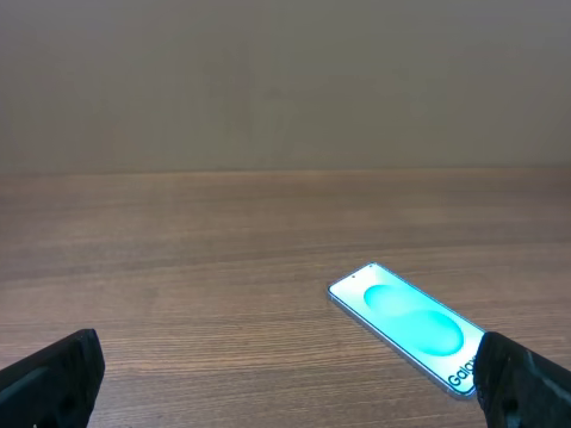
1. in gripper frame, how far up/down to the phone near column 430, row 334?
Down by 158 mm
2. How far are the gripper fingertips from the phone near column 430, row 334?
Around 261 mm
